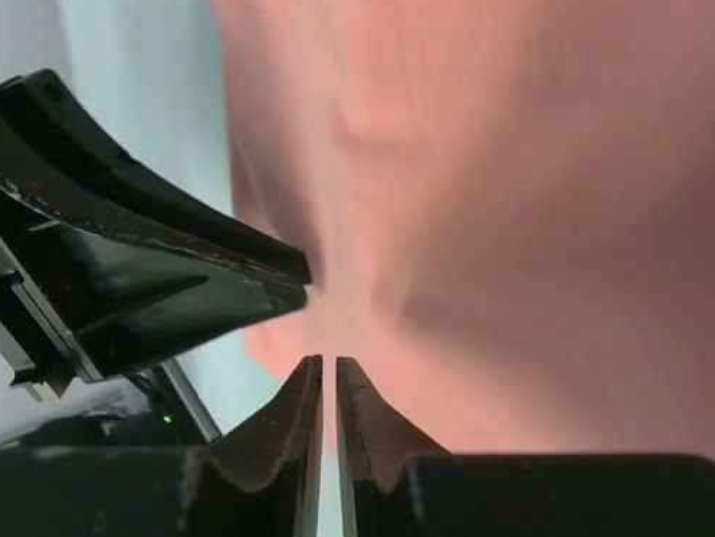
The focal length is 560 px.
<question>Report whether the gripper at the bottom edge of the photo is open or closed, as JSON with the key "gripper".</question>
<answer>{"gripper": "closed"}</answer>
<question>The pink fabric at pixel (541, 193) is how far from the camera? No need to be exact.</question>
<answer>I'd estimate 15cm.</answer>
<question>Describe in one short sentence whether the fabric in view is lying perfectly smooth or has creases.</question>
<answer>The fabric is spread out with some soft creases and folds.</answer>
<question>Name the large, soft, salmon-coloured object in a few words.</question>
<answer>a piece of pink cloth</answer>
